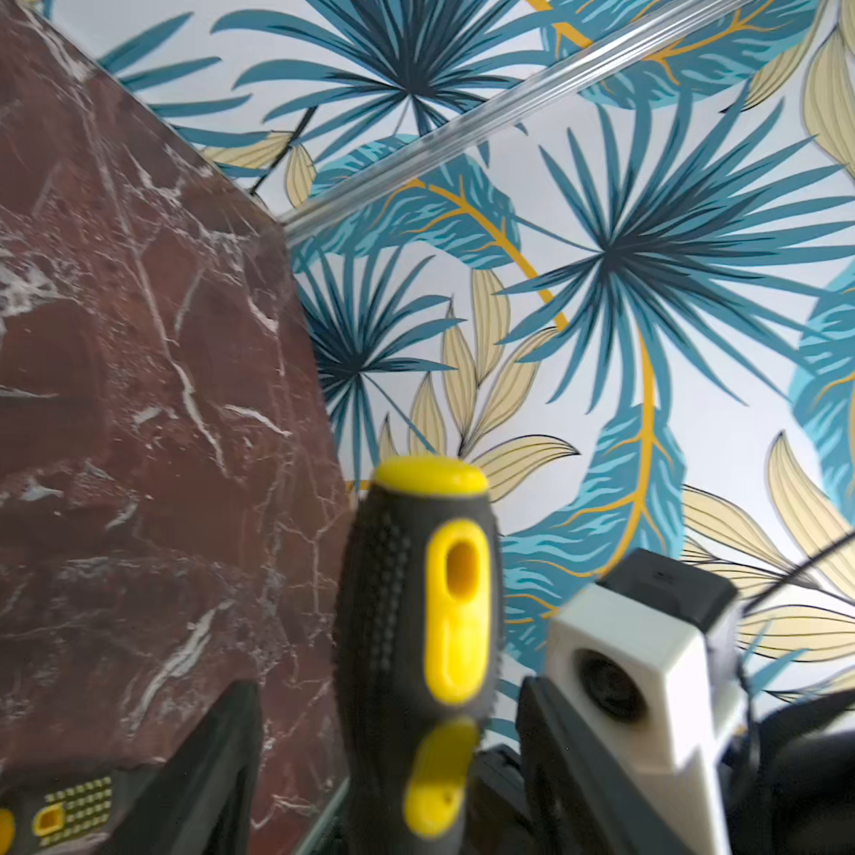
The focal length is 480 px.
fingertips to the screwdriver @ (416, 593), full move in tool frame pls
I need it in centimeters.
About 0 cm to the right, 4 cm up and 2 cm back.
